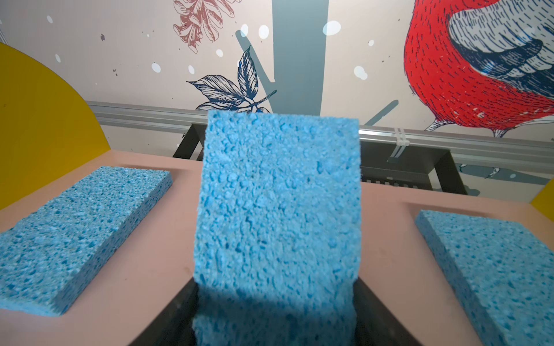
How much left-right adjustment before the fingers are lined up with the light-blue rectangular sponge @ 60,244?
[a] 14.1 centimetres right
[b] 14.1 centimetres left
[b] 14.1 centimetres left
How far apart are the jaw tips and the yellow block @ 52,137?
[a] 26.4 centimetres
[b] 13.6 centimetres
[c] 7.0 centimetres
[a] 26.4 centimetres
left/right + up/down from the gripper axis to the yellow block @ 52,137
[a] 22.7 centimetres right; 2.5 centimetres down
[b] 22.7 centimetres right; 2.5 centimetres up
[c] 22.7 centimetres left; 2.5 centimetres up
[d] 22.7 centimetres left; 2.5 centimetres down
[c] 22.7 centimetres left; 2.5 centimetres up
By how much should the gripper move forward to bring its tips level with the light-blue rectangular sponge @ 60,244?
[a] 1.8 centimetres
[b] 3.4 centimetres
[b] 3.4 centimetres
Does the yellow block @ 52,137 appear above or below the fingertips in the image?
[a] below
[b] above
[b] above
